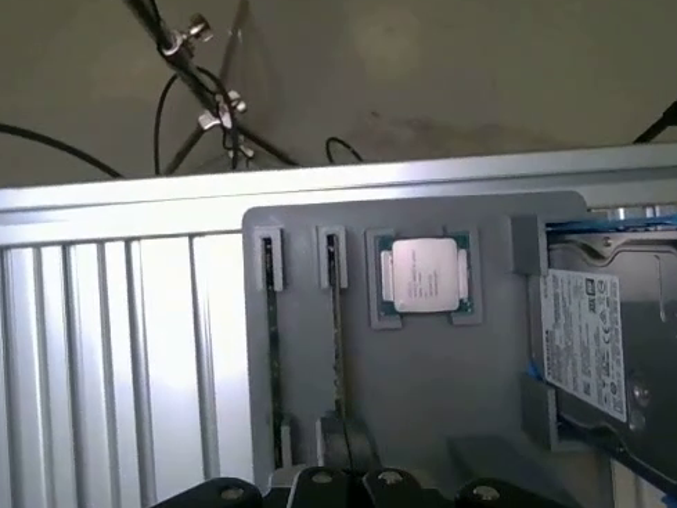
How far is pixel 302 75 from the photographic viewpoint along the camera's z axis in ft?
3.84

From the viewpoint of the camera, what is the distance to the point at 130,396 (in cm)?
32.7

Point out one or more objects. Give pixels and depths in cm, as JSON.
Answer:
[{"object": "CPU chip", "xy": [422, 273], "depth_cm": 31.7}, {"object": "grey holder tray", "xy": [438, 402], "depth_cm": 33.2}, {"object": "hard drive", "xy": [633, 346], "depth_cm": 23.0}]

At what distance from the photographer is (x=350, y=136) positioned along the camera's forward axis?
1178 mm

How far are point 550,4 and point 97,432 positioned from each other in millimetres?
1268

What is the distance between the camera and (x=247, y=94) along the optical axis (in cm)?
116.0

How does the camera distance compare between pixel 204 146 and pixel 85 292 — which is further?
pixel 204 146

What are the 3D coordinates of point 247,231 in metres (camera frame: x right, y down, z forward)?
(-0.055, -0.013, 0.324)

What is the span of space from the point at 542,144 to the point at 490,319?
3.217ft

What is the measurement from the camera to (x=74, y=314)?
0.33 m

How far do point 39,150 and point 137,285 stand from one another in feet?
3.24

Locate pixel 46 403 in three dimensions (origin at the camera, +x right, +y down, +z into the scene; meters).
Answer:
(-0.178, 0.092, 0.323)

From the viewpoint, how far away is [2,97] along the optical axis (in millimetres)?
1123

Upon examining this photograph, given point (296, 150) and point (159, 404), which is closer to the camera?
point (159, 404)

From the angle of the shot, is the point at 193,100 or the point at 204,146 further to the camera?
the point at 193,100

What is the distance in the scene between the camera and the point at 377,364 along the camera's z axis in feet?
1.08

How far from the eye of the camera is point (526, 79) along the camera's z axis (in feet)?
3.96

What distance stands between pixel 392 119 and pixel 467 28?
266 mm
